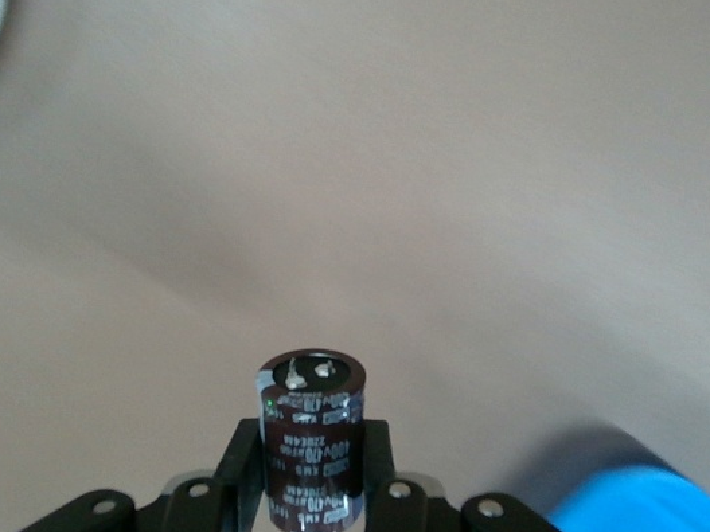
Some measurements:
Prompt: Of the spot at pixel (171, 157) and the spot at pixel (393, 446), which lies nearer to the camera?
Response: the spot at pixel (171, 157)

Prompt: depth from camera for the spot at pixel (619, 386)
Response: 28.0 centimeters

Prompt: Locate the dark brown electrolytic capacitor and estimate the distance from the camera (centimeters). (Use "unknown" if it's out of view.)
Response: (311, 442), 13.4 centimeters

